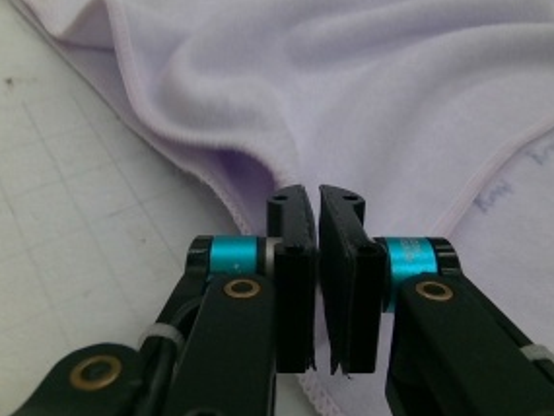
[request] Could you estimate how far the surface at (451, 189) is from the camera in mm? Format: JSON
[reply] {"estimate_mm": 182}
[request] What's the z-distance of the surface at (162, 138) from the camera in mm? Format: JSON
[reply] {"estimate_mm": 164}
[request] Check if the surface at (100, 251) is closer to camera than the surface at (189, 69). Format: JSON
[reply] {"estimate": true}
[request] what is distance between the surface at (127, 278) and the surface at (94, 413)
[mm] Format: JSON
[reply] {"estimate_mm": 93}
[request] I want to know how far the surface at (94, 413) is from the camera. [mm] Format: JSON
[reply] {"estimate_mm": 48}
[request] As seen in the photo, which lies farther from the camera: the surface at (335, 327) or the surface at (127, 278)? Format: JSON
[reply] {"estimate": "surface at (127, 278)"}
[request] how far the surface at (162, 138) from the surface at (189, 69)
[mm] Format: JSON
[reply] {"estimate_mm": 34}
